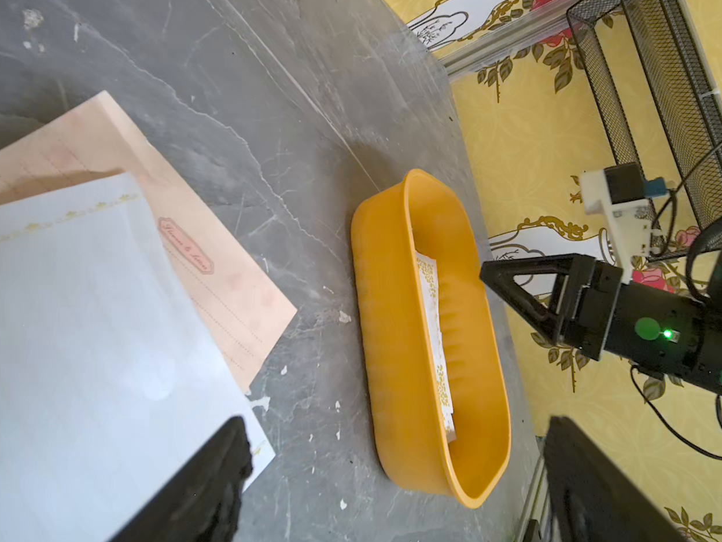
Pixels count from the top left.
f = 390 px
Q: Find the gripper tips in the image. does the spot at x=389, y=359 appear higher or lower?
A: higher
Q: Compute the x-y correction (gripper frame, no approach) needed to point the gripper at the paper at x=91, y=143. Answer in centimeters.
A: left 12.3 cm and up 4.2 cm
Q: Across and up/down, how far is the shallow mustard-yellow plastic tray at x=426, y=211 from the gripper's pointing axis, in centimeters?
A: right 3.4 cm and down 8.1 cm
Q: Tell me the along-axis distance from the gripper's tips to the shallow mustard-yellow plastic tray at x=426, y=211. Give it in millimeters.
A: 289 mm
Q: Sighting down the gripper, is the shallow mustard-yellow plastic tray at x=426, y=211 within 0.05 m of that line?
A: no
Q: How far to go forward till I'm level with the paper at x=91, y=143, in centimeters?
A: 9.1 cm
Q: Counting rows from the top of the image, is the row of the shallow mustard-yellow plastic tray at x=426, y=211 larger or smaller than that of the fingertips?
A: smaller
